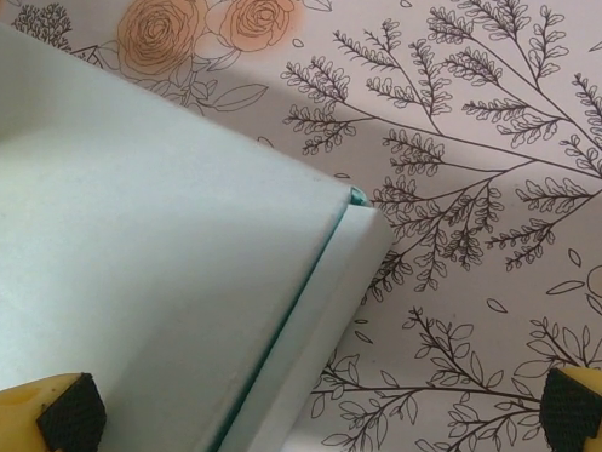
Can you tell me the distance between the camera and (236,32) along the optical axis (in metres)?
0.170

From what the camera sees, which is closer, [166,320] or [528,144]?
[166,320]

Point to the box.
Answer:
[108,274]

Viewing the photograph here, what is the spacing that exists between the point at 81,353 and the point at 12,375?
0.019 m

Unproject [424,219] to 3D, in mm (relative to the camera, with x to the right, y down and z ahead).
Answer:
(36, -2, 137)

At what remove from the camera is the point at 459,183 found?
13.5 cm

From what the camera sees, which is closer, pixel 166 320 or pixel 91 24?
pixel 166 320

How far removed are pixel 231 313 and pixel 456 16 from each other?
0.373 feet

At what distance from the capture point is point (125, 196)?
0.115 m

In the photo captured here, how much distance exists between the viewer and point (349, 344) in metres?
0.137

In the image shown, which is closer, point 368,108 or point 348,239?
point 348,239

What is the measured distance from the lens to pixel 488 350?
12.5 centimetres

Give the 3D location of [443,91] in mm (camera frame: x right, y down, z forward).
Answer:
(44, -41, 141)

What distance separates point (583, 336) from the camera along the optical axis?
0.388 feet

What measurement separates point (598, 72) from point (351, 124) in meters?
0.072

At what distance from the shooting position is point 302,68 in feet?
0.520

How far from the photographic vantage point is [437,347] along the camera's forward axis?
0.129 m

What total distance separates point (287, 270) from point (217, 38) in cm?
11.0
